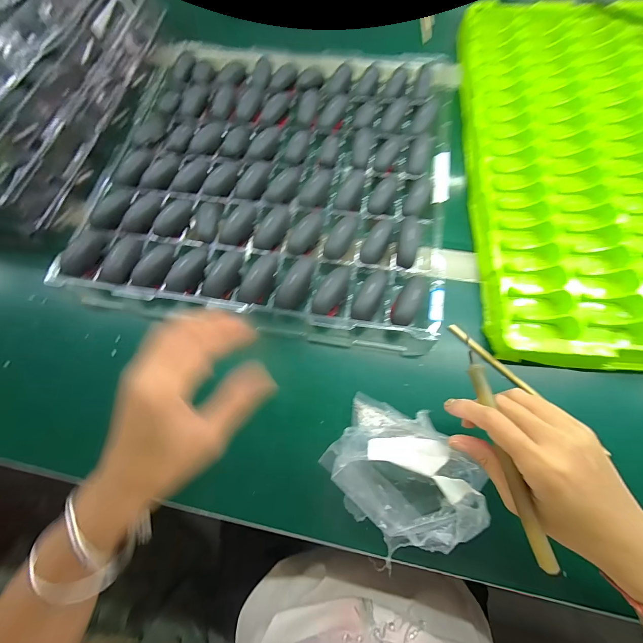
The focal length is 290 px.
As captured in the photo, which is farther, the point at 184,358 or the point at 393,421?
the point at 393,421

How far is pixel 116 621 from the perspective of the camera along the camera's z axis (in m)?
0.730

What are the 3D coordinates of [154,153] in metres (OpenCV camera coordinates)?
(-0.241, -0.242, 0.423)

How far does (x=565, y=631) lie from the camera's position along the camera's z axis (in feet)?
2.636

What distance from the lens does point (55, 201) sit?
0.383m

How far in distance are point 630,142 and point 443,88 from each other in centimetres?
26.5

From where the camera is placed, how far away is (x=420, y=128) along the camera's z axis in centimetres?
40.8

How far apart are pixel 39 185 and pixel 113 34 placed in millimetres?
239

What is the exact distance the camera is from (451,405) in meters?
0.246

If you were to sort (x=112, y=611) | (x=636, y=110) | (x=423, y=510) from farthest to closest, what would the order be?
1. (x=112, y=611)
2. (x=636, y=110)
3. (x=423, y=510)

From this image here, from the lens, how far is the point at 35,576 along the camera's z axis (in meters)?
0.207

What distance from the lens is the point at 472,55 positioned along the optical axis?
0.452 meters

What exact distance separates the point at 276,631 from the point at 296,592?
37mm

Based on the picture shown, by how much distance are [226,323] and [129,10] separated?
0.510m

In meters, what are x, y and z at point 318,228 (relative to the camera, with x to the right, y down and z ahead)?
(-0.004, -0.113, 0.359)

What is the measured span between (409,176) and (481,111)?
158 millimetres

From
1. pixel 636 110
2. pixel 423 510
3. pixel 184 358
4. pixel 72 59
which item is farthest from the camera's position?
pixel 636 110

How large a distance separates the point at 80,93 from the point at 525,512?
658mm

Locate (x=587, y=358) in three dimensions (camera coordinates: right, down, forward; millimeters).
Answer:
(276, 39, 305)

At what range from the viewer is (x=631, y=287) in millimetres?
327

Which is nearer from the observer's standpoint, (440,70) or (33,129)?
(33,129)

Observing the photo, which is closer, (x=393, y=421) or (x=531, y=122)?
(x=393, y=421)

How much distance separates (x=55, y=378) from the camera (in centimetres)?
42.4
